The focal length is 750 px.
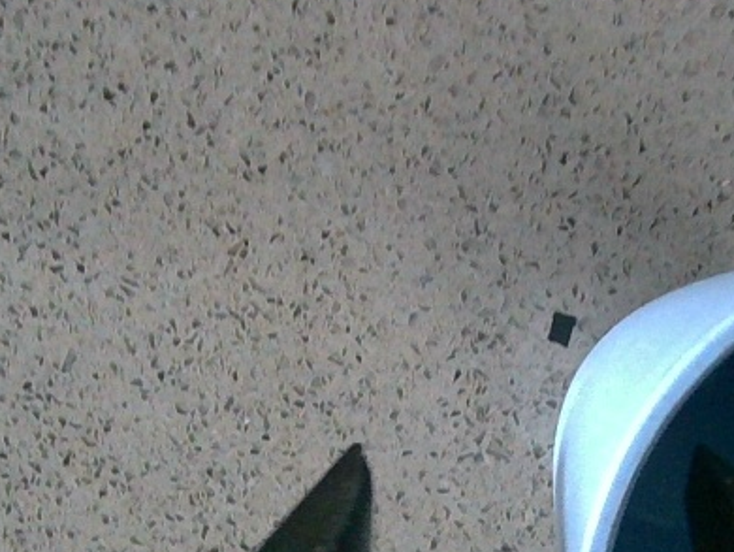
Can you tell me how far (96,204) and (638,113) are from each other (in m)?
0.132

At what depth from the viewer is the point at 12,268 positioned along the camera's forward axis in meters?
0.192

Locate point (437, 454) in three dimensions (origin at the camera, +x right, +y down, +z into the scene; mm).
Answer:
(17, 43, 177)

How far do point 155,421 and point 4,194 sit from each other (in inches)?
2.60

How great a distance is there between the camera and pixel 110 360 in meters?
0.188

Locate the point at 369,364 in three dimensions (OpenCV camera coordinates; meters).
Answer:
(0.001, 0.021, 0.180)

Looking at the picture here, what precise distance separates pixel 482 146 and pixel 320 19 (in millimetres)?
50

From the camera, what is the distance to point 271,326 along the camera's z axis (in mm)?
183

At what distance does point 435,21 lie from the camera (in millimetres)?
182

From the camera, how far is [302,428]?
181 millimetres

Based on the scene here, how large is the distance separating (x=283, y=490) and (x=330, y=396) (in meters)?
0.025

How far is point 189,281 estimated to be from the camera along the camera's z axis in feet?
0.611

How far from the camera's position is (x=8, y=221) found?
0.632 feet

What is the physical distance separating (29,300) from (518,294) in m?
0.119

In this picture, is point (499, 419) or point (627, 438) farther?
point (499, 419)

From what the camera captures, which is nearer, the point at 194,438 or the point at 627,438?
the point at 627,438

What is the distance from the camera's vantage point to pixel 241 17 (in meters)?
0.188

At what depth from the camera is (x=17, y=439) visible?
0.624 ft

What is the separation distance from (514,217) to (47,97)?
117 mm

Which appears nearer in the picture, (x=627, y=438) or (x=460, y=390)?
(x=627, y=438)

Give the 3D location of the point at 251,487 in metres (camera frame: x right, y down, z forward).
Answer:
(-0.028, 0.051, 0.182)
